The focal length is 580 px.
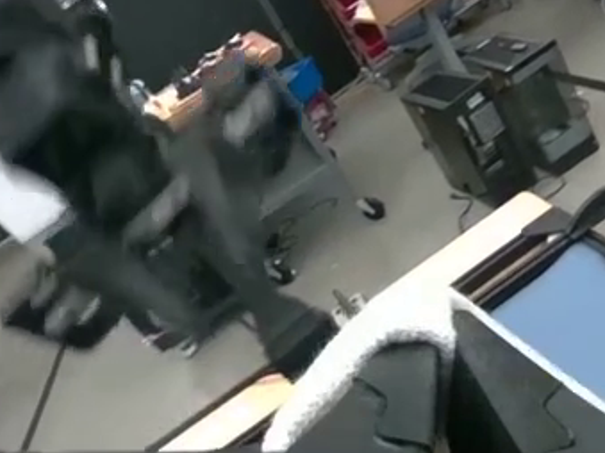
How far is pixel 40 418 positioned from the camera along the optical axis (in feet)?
11.411

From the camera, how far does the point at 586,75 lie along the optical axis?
9.295 feet

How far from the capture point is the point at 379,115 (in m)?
4.227

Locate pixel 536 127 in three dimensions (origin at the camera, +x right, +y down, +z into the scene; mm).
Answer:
(975, -415, 2307)

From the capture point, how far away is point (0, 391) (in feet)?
13.343

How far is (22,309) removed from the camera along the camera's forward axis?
0.304 m

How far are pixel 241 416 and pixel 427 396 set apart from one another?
0.830 meters

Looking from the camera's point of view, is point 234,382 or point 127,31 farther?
point 127,31

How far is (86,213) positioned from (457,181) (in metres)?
2.541

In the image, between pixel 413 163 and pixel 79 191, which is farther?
pixel 413 163

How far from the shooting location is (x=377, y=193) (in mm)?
3226

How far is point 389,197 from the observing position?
3.120 meters

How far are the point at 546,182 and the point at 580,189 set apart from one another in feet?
0.611

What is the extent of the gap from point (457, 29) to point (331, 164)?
2073 millimetres

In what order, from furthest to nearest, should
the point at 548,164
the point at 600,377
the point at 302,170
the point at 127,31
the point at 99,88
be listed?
the point at 127,31 > the point at 302,170 > the point at 548,164 > the point at 600,377 > the point at 99,88

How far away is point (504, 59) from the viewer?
227.1 centimetres

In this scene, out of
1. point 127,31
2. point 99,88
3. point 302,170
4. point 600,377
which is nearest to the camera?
point 99,88

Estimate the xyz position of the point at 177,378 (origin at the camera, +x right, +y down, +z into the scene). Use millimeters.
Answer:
(-592, 742, 2915)

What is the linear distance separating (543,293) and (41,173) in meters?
0.572

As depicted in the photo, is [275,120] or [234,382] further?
[234,382]

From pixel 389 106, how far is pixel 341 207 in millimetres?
1243

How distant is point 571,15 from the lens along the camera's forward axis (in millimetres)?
3566

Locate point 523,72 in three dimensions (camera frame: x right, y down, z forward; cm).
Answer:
(86.3, -60.4, 216.3)
